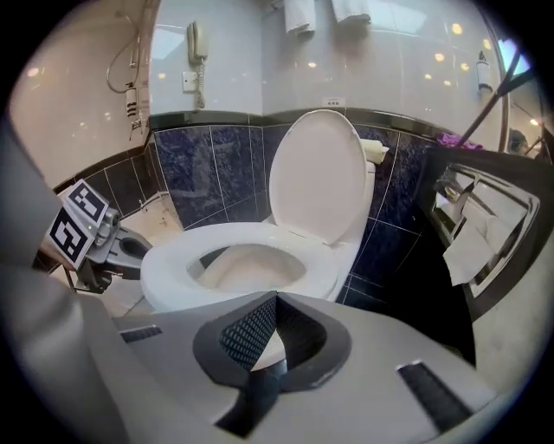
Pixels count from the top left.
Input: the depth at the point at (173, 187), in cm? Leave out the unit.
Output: 42.8
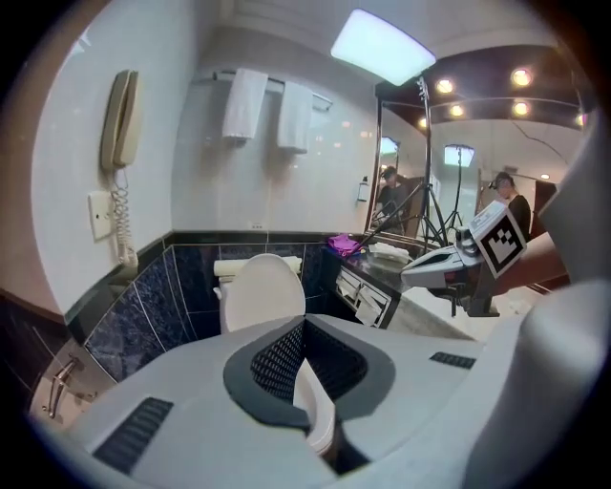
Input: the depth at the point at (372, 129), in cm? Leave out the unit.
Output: 80.5
